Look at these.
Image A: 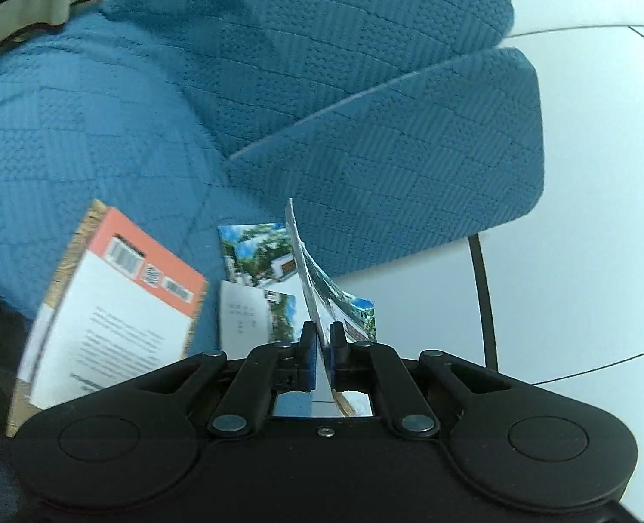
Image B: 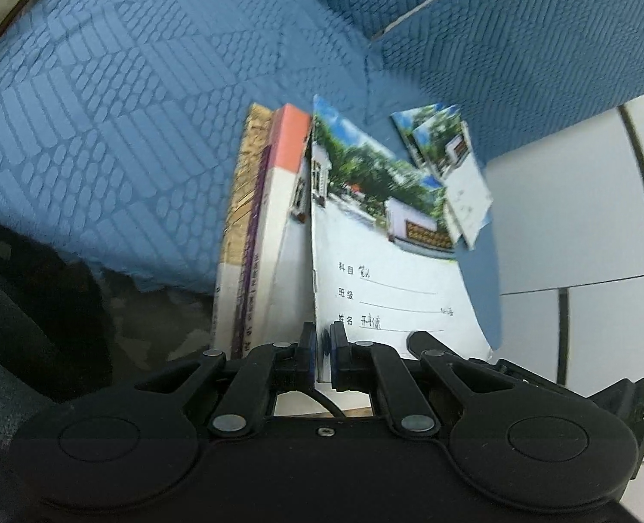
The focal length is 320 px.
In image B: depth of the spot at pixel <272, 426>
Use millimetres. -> 63
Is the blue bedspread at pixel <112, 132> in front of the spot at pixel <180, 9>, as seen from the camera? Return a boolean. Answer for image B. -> True
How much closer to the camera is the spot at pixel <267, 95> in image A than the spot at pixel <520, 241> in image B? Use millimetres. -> 159
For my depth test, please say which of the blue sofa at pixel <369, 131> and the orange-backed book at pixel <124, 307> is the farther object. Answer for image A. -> blue sofa
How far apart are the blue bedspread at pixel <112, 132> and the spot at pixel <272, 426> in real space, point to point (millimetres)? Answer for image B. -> 207
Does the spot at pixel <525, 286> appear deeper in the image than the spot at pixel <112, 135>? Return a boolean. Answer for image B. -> True
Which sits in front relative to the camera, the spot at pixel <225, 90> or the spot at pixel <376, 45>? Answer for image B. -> spot at pixel <225, 90>
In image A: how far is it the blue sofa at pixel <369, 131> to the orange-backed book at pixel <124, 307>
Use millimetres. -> 387
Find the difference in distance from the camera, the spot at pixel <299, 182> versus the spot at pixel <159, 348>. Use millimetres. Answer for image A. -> 234
